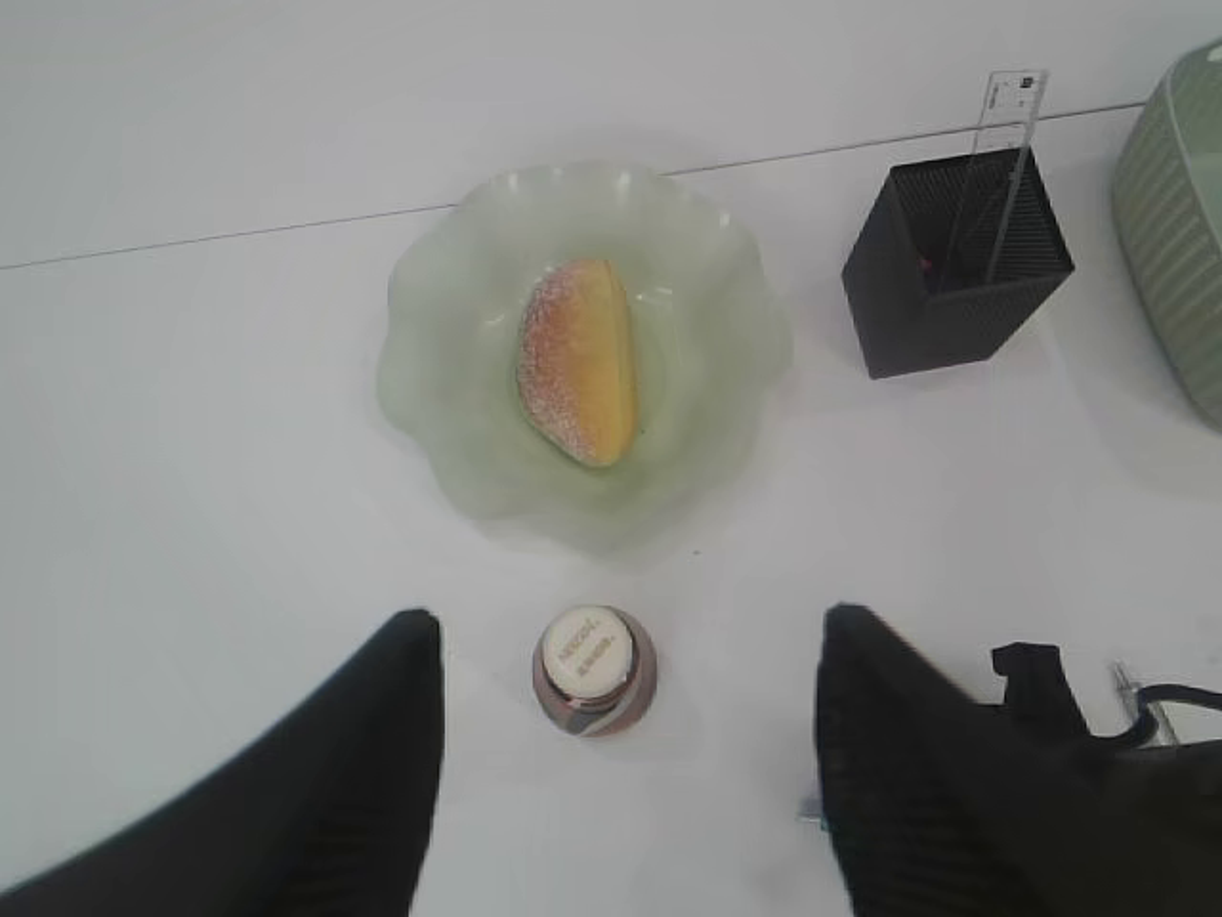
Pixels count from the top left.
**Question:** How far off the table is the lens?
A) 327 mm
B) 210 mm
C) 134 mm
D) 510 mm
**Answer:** D

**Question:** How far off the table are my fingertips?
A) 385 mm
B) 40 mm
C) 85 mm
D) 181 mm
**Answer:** A

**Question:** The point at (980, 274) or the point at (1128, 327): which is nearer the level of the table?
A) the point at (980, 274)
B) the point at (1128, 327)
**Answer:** B

